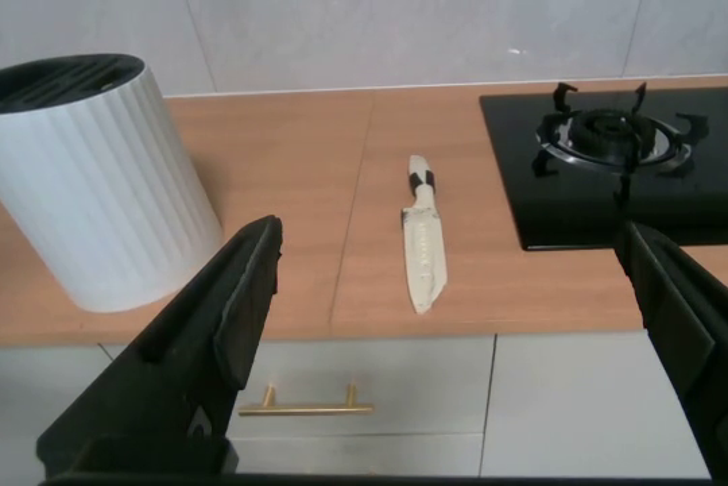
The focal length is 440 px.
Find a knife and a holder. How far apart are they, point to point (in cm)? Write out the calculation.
Knife: pixel (423, 250), depth ≈ 45.5 cm
Holder: pixel (100, 182), depth ≈ 34.1 cm
Offset across the image ≈ 26.1 cm
Depth offset = 45.5 − 34.1 = 11.4 cm
Straight-line distance = √(offset across the image² + depth offset²) = √(26.1² + 11.4²) = 28.5 cm
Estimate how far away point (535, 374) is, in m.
0.473
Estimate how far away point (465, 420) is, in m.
0.543
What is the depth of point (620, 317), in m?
0.401
